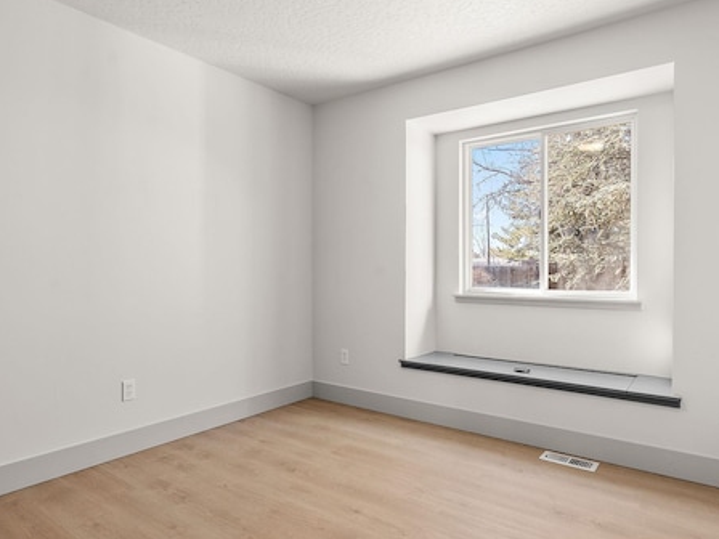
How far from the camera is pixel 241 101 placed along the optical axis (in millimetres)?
3722

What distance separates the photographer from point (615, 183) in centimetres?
338

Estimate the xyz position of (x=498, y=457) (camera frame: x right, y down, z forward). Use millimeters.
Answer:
(814, 1107, 2941)

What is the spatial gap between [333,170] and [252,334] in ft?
4.96

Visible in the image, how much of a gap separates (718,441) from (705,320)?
617mm

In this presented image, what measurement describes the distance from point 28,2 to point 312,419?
3039 mm

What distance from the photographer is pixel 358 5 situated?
267 cm

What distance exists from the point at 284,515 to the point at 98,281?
5.50 ft

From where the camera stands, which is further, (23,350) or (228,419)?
(228,419)

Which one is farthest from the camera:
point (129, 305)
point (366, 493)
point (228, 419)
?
point (228, 419)

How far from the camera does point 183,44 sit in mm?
3151

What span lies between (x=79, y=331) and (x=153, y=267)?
22.8 inches

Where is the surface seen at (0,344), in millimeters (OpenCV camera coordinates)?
(-1774, 369, 2457)

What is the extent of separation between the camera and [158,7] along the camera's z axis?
2695 mm

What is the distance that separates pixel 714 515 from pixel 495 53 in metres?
2.82

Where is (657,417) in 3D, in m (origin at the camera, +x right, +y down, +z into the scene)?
(1.61, 0.80, 2.72)

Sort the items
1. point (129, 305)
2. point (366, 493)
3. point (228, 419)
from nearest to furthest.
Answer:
point (366, 493)
point (129, 305)
point (228, 419)

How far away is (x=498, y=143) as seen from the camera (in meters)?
3.90

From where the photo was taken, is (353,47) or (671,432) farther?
(353,47)

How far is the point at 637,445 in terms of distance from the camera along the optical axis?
2775mm

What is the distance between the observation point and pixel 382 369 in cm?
391

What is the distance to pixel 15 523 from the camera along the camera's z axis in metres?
2.17
